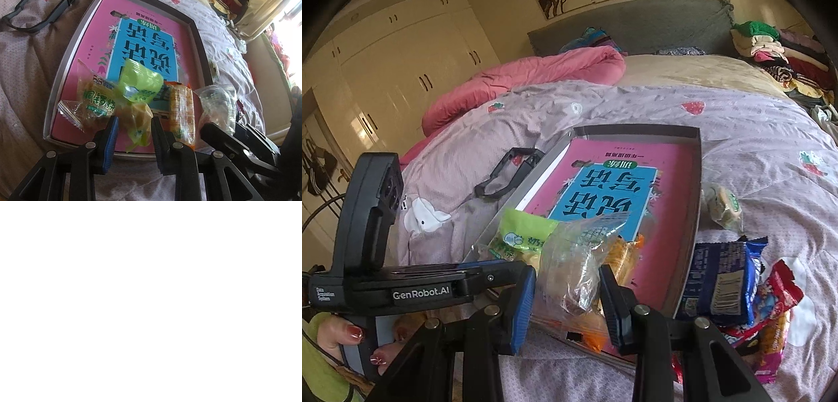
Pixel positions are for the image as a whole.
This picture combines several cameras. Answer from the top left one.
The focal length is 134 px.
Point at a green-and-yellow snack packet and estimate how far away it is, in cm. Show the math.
Location: (139, 86)
Endpoints: (128, 100), (146, 67)
Span in pixels = sqrt((146 - 128)**2 + (100 - 67)**2) = 38 px
Physical span ~ 3.5 cm
Depth = focal length * physical span / span in pixels = 134 * 3.5 / 38 = 12.3 cm
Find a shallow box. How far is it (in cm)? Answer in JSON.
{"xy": [70, 58], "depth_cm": 14.4}
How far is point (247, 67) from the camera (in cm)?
46.1
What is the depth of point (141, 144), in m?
0.13
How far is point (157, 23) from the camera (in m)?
0.26
